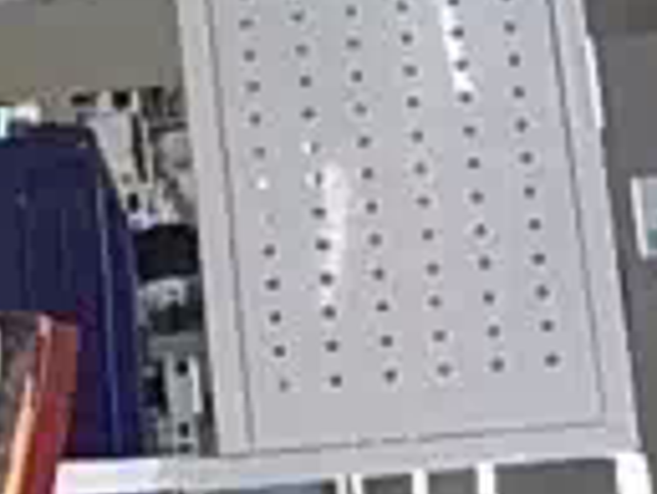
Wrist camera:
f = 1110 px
Operator: Determine whether pixel (236, 33) is positioned at a distance of less than 30 centimetres from the camera. Write 1 for yes and 0 for no.
Robot: 0
Operator: how far away is pixel (308, 226) from the camera in this shot
Use a full sentence.
Robot: The range from the camera to pixel (308, 226) is 54.2 centimetres.
Operator: Compute the depth of pixel (124, 465) in camera coordinates. Use a full sentence.
Robot: The depth at pixel (124, 465) is 47.9 centimetres.
Operator: what is distance of pixel (511, 333) to the camera
Use a full sentence.
Robot: The z-distance from the camera to pixel (511, 333) is 54.3 centimetres.
Operator: Which object, pixel (644, 292) or pixel (292, 323), has more distance to the camera? Use a full sentence.
Robot: Ranking pixel (644, 292) and pixel (292, 323) by depth, the farther comes out as pixel (644, 292).
Operator: Is pixel (460, 379) nearer than 100 centimetres to the camera or not? Write 1 for yes and 0 for no.
Robot: 1
